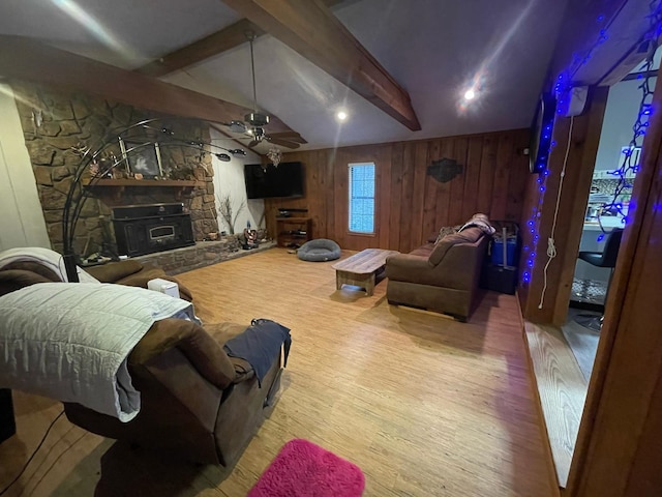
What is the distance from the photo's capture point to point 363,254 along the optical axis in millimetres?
4125

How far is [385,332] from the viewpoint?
2521 millimetres

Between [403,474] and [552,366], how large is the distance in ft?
4.29

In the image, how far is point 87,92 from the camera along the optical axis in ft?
9.41

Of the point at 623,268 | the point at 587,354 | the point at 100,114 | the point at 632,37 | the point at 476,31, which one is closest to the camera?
the point at 623,268

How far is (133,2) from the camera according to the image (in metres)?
2.27

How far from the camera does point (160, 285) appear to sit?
2408 mm

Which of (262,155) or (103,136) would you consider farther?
(262,155)

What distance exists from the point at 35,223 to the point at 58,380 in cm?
405

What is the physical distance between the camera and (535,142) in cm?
260

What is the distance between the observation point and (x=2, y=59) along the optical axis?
7.74 feet

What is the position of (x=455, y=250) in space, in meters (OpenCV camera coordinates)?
(1.20, 0.01, 2.54)

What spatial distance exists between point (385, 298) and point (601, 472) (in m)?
2.50

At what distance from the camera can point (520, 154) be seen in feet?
13.1

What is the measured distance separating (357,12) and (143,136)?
385cm

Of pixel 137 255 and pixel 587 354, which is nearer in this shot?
pixel 587 354

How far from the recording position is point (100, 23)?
2.51m

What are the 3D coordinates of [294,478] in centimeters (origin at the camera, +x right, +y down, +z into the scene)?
(-17, 109, 126)

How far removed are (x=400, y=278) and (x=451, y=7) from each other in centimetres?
246

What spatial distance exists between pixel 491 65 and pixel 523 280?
234 centimetres

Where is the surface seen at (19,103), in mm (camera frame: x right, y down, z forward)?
(-3802, -1772, 3230)

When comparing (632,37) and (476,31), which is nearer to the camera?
(632,37)

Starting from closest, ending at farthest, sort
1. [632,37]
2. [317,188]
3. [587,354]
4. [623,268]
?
1. [623,268]
2. [632,37]
3. [587,354]
4. [317,188]
